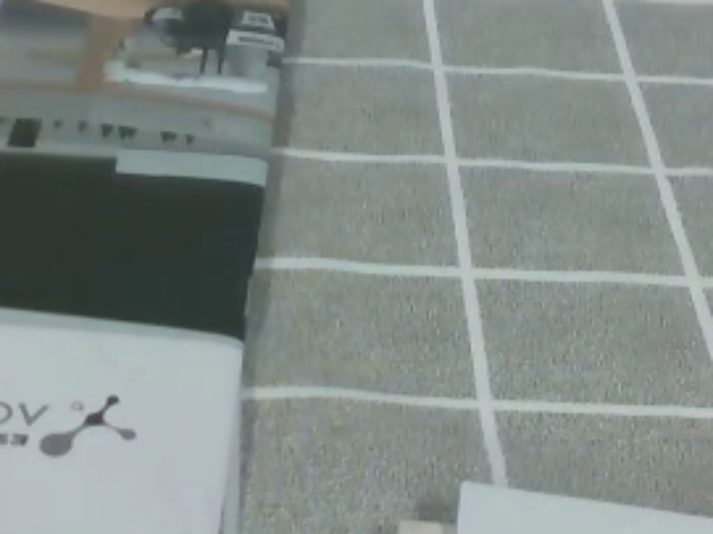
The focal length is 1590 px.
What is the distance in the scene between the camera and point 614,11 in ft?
1.392

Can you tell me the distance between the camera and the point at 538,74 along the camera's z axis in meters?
0.398

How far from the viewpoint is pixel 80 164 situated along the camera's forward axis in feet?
1.147

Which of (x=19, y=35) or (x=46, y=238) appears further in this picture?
(x=19, y=35)

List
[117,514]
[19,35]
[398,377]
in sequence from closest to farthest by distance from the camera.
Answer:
[117,514] → [398,377] → [19,35]

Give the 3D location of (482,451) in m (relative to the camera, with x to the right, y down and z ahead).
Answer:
(0.023, 0.034, 0.297)

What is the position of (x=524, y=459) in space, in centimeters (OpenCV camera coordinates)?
(3.1, 3.6, 29.6)

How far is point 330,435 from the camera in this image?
29.6cm

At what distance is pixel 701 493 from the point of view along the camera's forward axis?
293 mm

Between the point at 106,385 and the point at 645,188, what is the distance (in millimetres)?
137

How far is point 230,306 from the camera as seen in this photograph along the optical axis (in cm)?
31.7

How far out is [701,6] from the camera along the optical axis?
429 millimetres

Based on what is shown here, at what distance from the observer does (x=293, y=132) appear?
371 mm

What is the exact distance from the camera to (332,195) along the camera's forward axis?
0.353 metres

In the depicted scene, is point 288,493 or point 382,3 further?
point 382,3

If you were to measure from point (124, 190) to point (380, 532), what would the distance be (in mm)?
105

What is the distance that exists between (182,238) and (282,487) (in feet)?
0.228

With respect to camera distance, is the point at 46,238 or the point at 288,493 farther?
the point at 46,238

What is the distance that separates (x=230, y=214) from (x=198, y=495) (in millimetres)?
79

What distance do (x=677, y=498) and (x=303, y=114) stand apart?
0.445ft

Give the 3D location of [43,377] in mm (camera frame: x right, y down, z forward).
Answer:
(-59, 21, 298)

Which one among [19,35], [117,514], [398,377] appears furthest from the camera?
[19,35]

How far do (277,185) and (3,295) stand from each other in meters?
0.071
